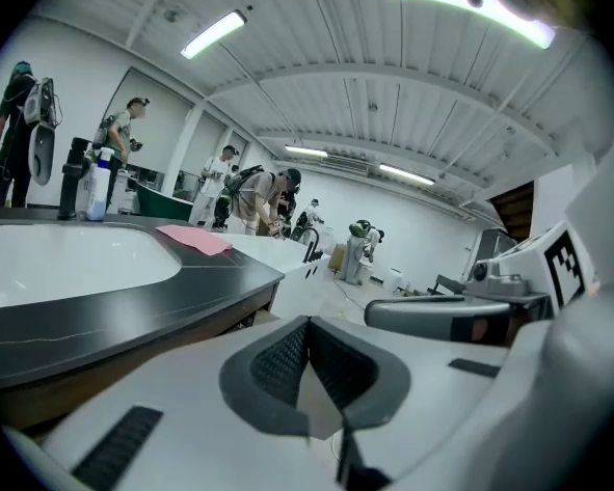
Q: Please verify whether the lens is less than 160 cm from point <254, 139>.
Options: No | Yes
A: No
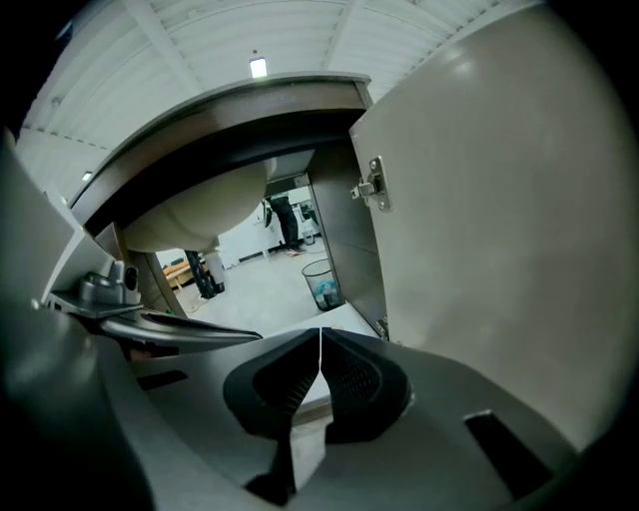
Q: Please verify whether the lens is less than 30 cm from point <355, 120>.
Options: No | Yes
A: Yes
